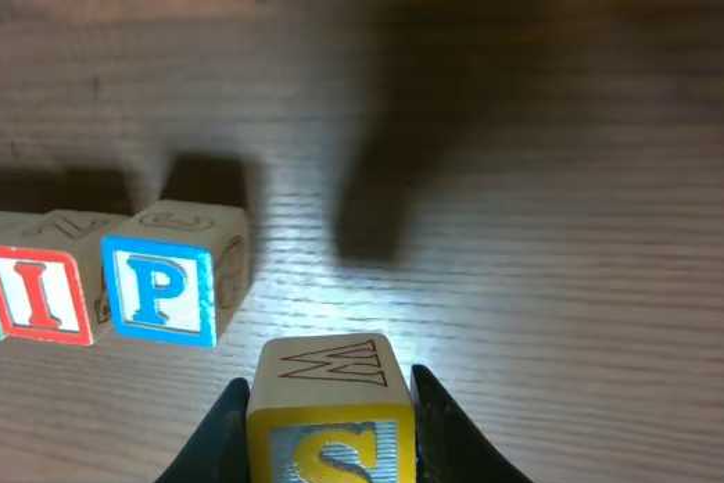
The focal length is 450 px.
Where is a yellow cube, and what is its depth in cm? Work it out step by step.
Position in the image: (329, 404)
Endpoints: (247, 416), (412, 416)
Size in the image = 412 - 247 = 165 px
Actual size: about 2.9 cm
Distance = focal length * actual size / size in the image = 450 * 2.9 / 165 = 7.9 cm
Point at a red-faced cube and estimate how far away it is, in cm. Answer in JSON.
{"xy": [42, 265], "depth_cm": 12.1}
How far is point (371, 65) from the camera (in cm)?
11.5
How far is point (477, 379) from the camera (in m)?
0.146
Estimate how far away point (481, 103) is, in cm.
11.4
